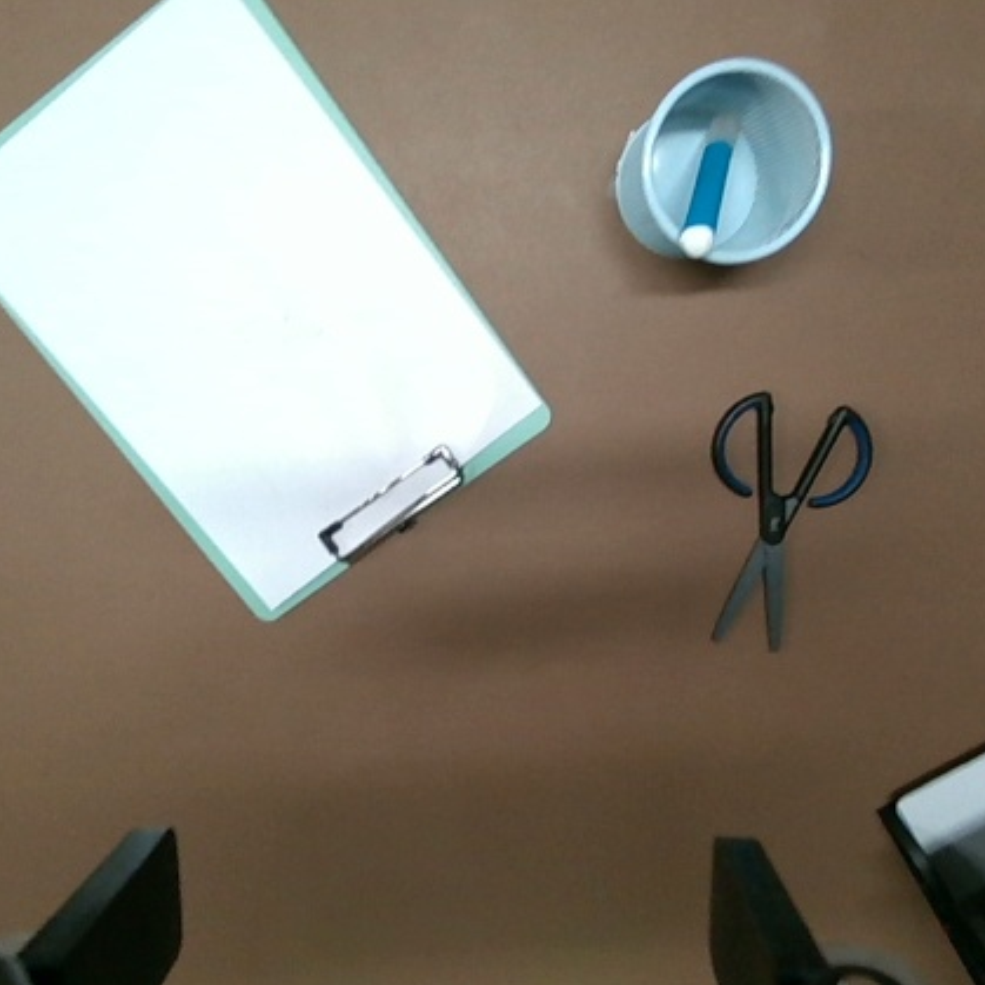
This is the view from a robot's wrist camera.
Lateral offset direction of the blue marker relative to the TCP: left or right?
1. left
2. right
2
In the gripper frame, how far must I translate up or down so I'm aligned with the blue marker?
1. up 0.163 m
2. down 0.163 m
1
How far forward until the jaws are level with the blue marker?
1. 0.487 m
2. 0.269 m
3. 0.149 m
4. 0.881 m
2
